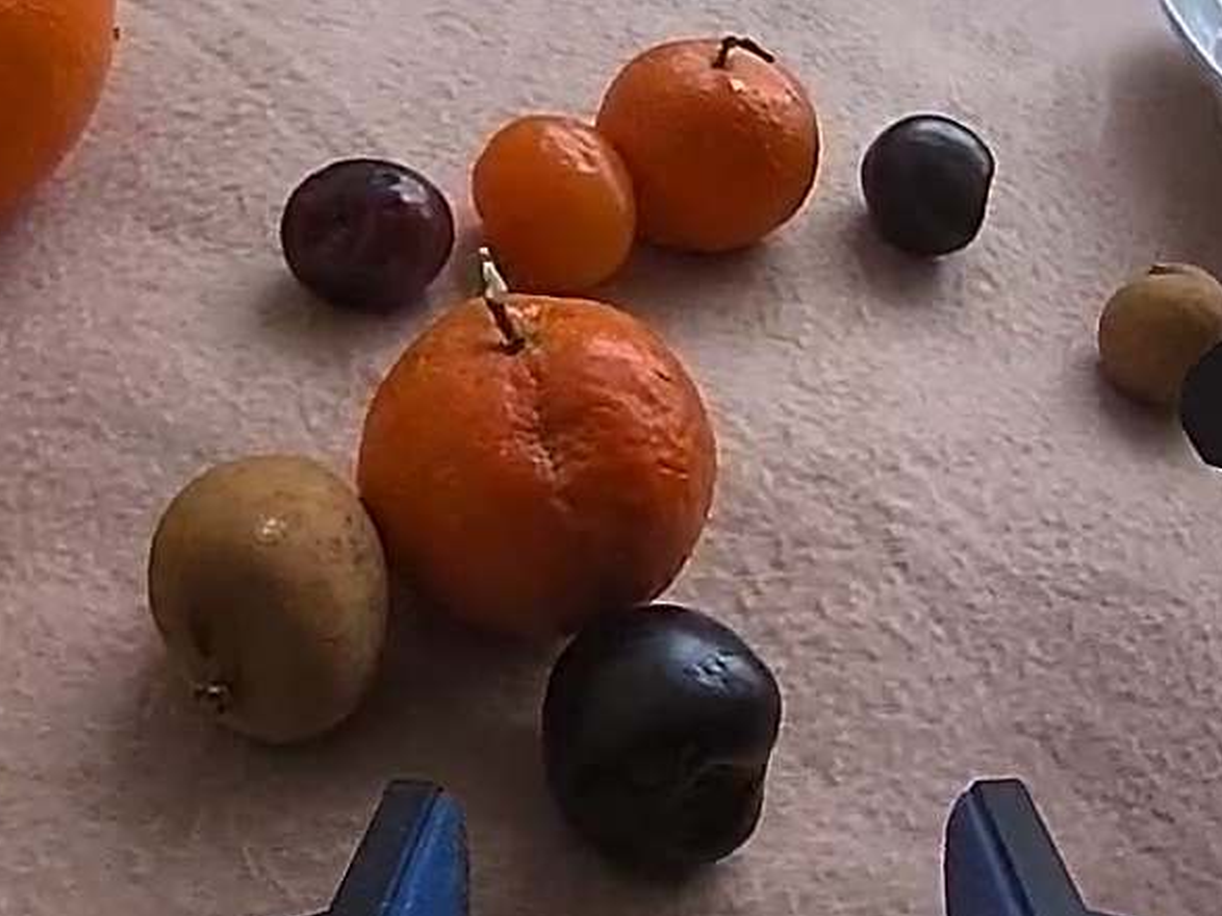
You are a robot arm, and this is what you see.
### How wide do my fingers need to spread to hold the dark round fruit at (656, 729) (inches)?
0.9 inches

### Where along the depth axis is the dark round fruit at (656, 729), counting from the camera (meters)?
0.126 meters

